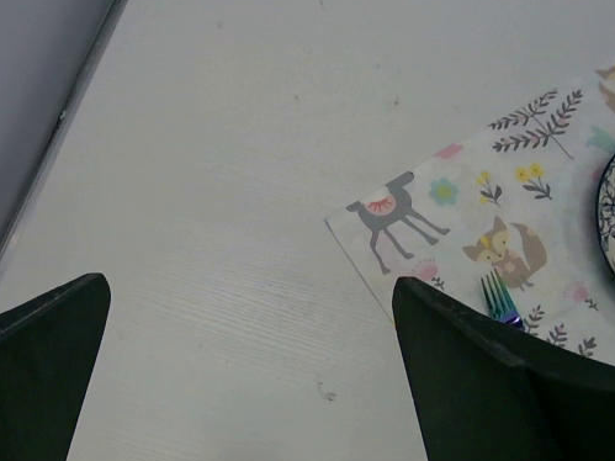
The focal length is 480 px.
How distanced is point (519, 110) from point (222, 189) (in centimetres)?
29.3

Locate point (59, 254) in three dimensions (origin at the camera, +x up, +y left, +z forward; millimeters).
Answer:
(-20, 208, 389)

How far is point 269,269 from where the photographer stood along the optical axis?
403mm

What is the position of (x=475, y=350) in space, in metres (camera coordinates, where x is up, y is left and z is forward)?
(-0.023, -0.032, 0.094)

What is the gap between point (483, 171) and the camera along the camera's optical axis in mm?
449

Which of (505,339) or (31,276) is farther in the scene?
(31,276)

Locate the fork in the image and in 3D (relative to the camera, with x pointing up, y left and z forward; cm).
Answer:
(499, 293), at (-5.3, -16.0, 41.5)

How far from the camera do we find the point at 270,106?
45.0 centimetres

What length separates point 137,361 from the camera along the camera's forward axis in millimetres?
370

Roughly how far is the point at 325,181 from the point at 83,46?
28.3 centimetres

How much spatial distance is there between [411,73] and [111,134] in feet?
0.95

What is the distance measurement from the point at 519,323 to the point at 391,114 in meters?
0.21

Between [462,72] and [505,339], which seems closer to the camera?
[505,339]

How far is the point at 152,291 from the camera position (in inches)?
15.26

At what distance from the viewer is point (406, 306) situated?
139 mm

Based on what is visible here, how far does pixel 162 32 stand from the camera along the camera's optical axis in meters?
0.47

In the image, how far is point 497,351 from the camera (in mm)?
88

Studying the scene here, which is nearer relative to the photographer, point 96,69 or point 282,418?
point 282,418
